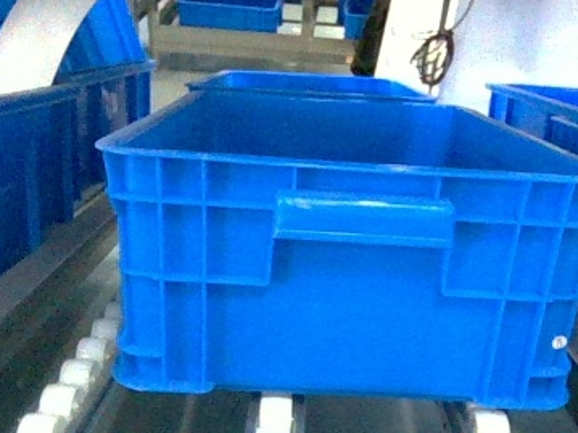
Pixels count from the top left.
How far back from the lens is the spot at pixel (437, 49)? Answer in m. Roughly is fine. 1.54 m.
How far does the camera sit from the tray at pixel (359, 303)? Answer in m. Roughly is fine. 0.41 m.
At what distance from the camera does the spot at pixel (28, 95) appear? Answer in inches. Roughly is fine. 25 in.
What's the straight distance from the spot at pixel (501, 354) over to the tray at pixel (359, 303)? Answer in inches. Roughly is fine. 4 in.
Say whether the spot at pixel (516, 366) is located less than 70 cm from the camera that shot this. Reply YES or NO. YES.
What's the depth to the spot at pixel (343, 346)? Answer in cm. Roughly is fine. 42 cm.
